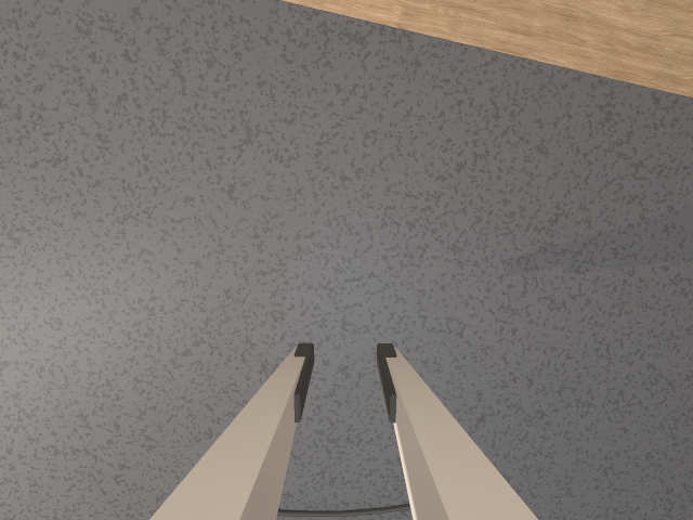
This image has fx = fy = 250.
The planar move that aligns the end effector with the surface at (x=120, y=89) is 6.2 inches to the left and 6.1 inches up.
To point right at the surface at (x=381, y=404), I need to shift 1.2 inches to the right and 3.4 inches down.
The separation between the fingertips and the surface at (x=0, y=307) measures 10.7 inches.
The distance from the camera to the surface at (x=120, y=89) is 6.9 inches.
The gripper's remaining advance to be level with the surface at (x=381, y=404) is 2.9 inches.
